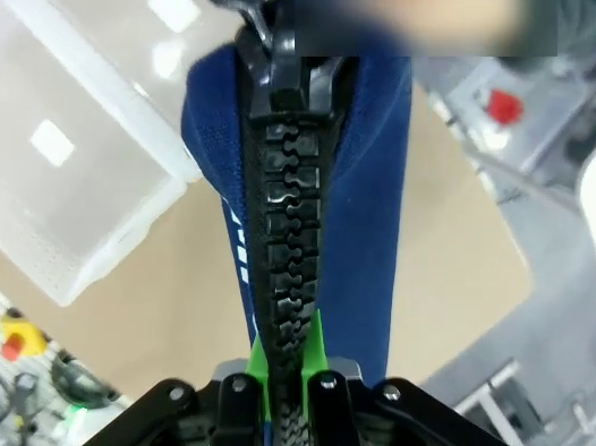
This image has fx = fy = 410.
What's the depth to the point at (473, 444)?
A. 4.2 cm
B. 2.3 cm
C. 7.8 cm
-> C.
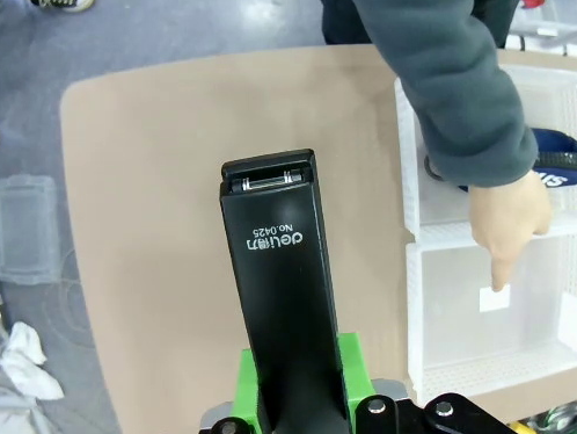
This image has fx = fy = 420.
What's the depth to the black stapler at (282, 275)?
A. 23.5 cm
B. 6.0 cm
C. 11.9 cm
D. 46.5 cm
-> C.
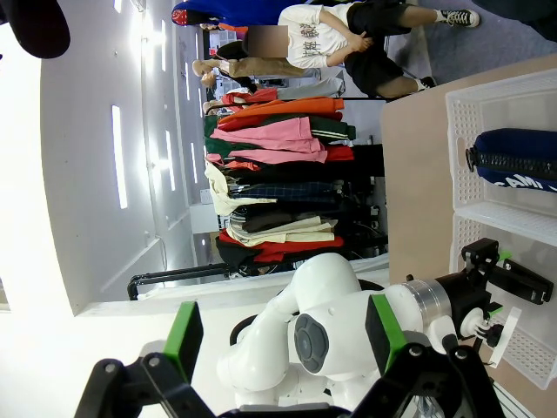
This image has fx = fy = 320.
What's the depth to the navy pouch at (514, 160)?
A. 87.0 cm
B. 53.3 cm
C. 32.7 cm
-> C.
